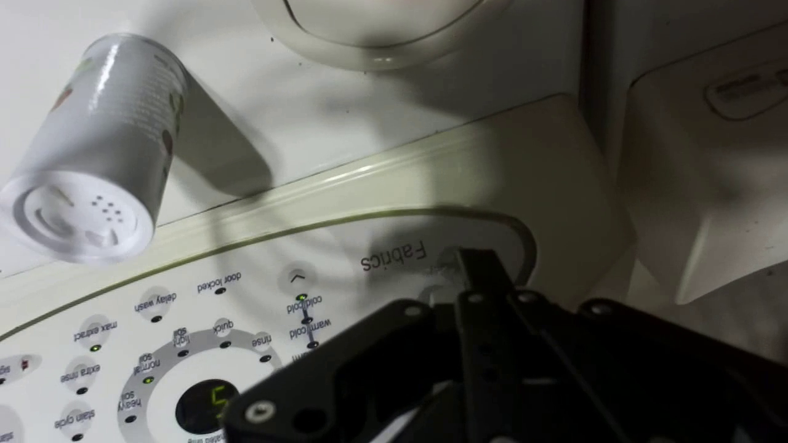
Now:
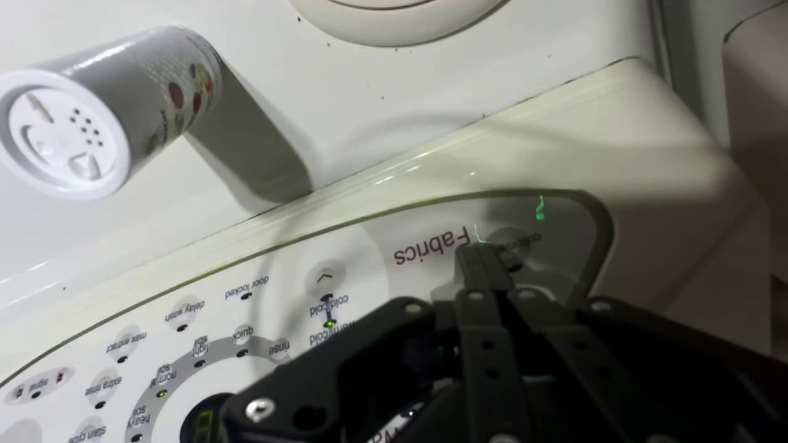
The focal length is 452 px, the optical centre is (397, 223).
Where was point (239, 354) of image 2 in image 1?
[222, 346]
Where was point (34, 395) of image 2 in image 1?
[2, 381]
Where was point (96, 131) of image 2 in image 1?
[117, 212]
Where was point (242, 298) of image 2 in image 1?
[216, 292]
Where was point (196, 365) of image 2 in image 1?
[179, 355]
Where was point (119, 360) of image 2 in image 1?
[92, 349]
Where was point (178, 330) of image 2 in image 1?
[153, 321]
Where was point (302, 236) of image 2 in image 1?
[269, 234]
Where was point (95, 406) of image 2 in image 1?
[76, 392]
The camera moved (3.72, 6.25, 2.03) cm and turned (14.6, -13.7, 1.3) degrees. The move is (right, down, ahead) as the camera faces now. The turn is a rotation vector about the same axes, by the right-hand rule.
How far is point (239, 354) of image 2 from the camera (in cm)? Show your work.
Same point in image 1: (222, 346)
Lens distortion: small
Corrected for the turn = (222, 346) rotated by (-14.6, 13.7, -1.3) degrees = (331, 473)
Shift in y = 473 - 354 = 119 px
Pixels from centre = 473 - 223 = 250 px
Depth = (focal length * move down - pixels from centre * move ahead) / shift = (452 * 6.25 - 250 * 2.03) / 119 = (2825 - 507.5) / 119 = 2317.5 / 119 = 19.5 cm
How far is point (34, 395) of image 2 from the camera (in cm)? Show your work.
Same point in image 1: (2, 381)
Lens distortion: small
Corrected for the turn = (2, 381) rotated by (-14.6, 13.7, -1.3) degrees = (133, 494)
Shift in x = 133 - 34 = 99 px
Pixels from centre = 133 - 397 = -264 px
Depth = (focal length * move right - pixels from centre * move ahead) / shift = (452 * 3.72 - (-264) * 2.03) / 99 = (1681.44 - (-535.92)) / 99 = 2217.36 / 99 = 22.4 cm
